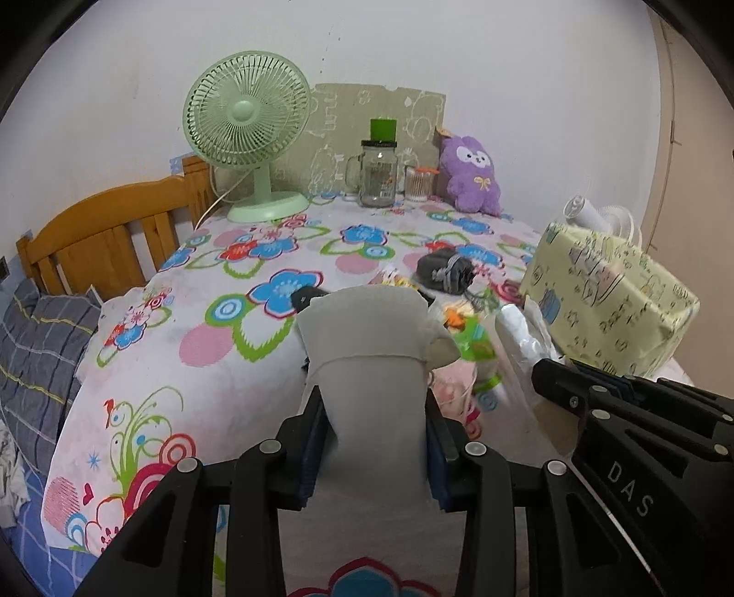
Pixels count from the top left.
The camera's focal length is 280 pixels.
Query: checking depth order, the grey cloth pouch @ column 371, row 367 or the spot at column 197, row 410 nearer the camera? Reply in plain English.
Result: It's the grey cloth pouch @ column 371, row 367.
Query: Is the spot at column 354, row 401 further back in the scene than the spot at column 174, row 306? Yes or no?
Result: no
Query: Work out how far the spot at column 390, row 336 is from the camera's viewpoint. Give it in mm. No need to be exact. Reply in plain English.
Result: 100 mm, roughly.
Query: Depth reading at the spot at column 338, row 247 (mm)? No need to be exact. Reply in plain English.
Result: Maybe 380 mm.
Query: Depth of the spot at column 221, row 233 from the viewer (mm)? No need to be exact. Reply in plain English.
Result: About 432 mm from the camera.
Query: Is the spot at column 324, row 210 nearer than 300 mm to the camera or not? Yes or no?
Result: no
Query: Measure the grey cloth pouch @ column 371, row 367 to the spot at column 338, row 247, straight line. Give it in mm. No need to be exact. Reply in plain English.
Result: It's about 311 mm.
